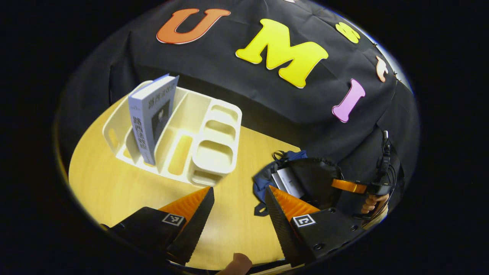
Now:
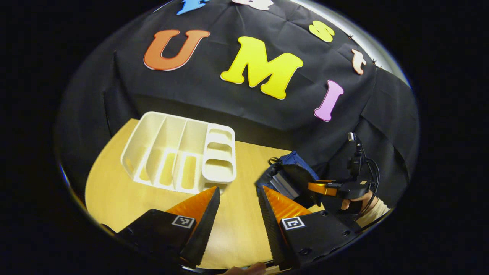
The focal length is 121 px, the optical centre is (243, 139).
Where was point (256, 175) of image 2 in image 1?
[256, 168]
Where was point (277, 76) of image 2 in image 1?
[299, 63]
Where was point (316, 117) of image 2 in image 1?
[334, 115]
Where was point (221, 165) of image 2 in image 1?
[219, 150]
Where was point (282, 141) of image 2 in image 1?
[292, 135]
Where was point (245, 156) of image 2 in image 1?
[248, 143]
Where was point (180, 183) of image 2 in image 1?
[167, 167]
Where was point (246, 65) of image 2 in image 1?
[265, 46]
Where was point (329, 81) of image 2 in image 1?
[352, 80]
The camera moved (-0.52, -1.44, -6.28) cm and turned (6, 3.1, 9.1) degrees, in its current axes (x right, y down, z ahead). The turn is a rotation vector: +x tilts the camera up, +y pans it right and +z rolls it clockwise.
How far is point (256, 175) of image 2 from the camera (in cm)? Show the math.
Same point in image 1: (256, 168)
Lens distortion: too large to triangulate
Depth ~ 51.1 cm
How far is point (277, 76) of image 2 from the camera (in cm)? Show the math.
Same point in image 1: (299, 63)
Lens distortion: too large to triangulate
Depth ~ 44.8 cm
